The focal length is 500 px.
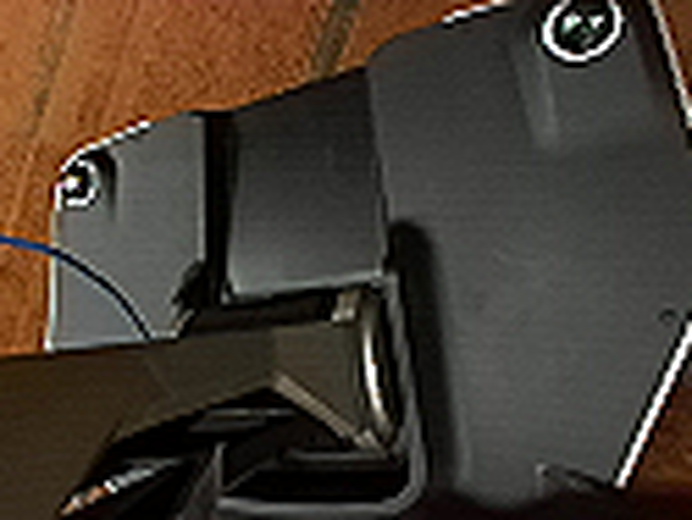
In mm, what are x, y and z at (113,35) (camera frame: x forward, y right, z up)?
(939, -453, 439)

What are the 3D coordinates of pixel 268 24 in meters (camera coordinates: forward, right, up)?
(0.821, -0.129, 0.391)

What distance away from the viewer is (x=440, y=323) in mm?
405

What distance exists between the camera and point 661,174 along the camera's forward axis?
0.389 metres

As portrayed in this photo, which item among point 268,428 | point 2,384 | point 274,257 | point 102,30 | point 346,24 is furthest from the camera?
point 102,30

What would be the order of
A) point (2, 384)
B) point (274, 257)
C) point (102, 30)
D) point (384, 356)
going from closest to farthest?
point (2, 384) → point (384, 356) → point (274, 257) → point (102, 30)

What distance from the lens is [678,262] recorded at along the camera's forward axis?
0.373 meters

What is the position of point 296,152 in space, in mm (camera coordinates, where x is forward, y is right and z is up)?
(534, -54, 116)

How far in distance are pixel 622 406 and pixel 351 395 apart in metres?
0.192

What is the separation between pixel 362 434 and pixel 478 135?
26.0 cm

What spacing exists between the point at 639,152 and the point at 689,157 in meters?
0.031

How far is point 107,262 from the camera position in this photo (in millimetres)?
554

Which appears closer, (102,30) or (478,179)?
(478,179)

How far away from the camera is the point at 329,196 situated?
1.651 feet

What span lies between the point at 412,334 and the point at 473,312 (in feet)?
0.165

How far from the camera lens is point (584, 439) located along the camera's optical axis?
0.369 meters

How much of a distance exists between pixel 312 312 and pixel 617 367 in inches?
8.68

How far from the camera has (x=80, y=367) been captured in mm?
159

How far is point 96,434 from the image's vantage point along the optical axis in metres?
0.159

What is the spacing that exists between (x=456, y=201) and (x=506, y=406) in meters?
0.165

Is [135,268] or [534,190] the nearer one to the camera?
[534,190]

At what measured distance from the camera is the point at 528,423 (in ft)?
1.243

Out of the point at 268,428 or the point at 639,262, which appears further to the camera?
the point at 639,262
